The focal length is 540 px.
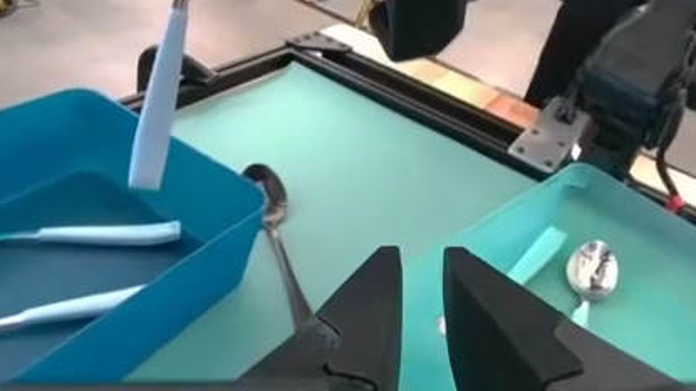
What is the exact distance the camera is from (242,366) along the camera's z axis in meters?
0.321

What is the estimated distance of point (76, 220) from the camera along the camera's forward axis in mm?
386

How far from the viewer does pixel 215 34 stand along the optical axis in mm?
2705

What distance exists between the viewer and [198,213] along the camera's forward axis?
38.6cm

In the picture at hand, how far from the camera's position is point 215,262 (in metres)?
0.319

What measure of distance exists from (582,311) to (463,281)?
35.1 cm

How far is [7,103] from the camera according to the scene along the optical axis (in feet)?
6.393

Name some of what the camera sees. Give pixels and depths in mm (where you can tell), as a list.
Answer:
- dark-handled spoon [275,230]: 412 mm
- light-blue-handled spoon [156,86]

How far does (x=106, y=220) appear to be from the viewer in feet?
1.285

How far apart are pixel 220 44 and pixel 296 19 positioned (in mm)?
599

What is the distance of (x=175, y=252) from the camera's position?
37.8 cm

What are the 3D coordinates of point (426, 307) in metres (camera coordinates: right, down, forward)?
(0.053, 0.075, 0.365)

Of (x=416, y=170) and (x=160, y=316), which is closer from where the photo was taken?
(x=160, y=316)

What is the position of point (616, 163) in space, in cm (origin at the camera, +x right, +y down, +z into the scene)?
(25.4, -3.0, 50.1)

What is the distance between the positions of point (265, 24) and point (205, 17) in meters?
0.315

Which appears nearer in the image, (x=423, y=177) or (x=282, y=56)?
(x=423, y=177)

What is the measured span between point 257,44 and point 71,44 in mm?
826

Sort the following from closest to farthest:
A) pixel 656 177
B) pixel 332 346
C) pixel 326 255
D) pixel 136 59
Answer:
pixel 332 346, pixel 326 255, pixel 656 177, pixel 136 59
